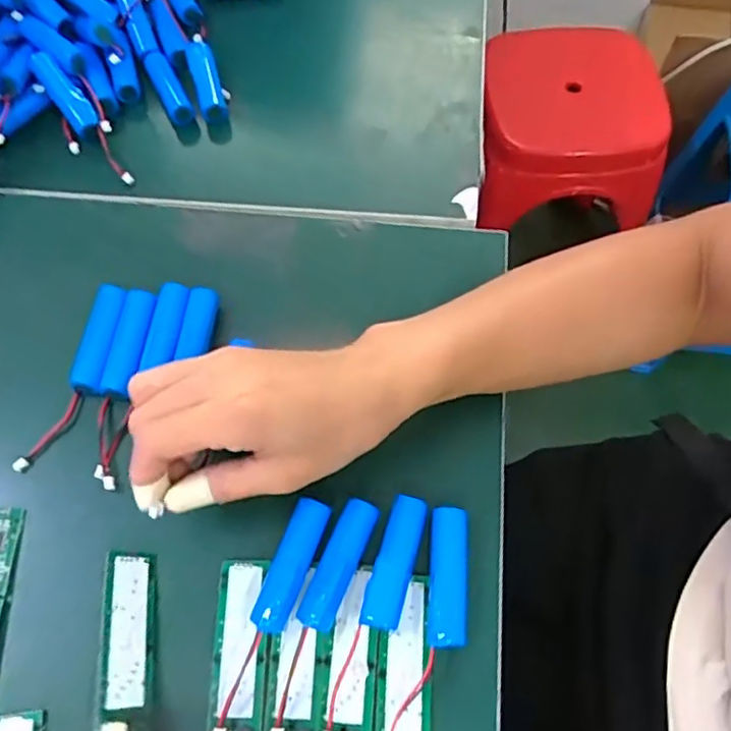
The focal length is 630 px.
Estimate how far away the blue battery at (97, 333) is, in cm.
38.8
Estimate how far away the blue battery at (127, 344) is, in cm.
38.6
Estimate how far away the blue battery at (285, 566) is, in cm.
32.8
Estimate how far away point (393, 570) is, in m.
0.322
